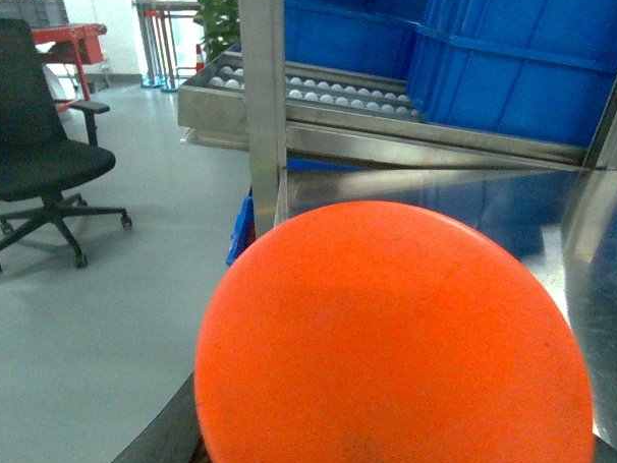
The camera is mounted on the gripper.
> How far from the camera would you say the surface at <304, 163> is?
approx. 77 centimetres
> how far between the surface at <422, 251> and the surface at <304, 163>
approx. 71 centimetres
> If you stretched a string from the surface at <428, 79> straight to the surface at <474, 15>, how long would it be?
approx. 17 centimetres
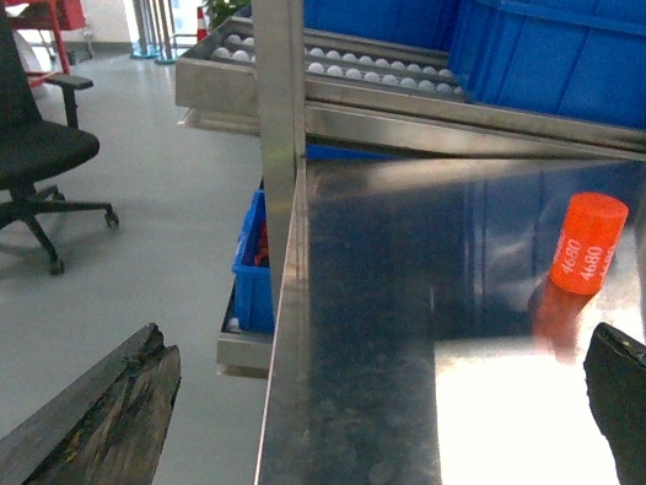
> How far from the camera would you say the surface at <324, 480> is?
approx. 30 centimetres
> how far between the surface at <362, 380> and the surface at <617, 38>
approx. 69 centimetres
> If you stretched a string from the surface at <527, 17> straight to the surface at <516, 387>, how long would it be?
approx. 60 centimetres
